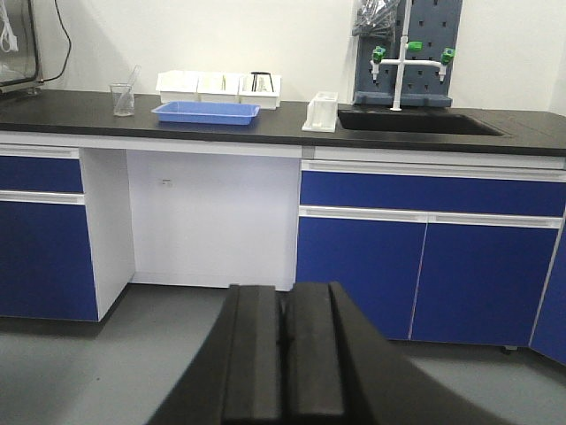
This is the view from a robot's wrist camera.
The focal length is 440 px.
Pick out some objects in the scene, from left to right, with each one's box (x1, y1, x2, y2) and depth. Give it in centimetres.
blue cabinet: [0, 201, 98, 321]; 143.8 cm
blue plastic tray: [151, 101, 260, 125]; 155.1 cm
white plastic container: [156, 70, 199, 104]; 173.5 cm
white plastic container: [197, 73, 241, 103]; 172.2 cm
white plastic container: [240, 74, 281, 110]; 164.4 cm
blue cabinet: [296, 217, 425, 339]; 137.5 cm
white plastic container: [302, 92, 338, 132]; 131.2 cm
black sink: [338, 109, 504, 136]; 169.7 cm
clear plastic bag: [352, 0, 401, 40]; 171.0 cm
blue cabinet: [412, 224, 556, 346]; 137.7 cm

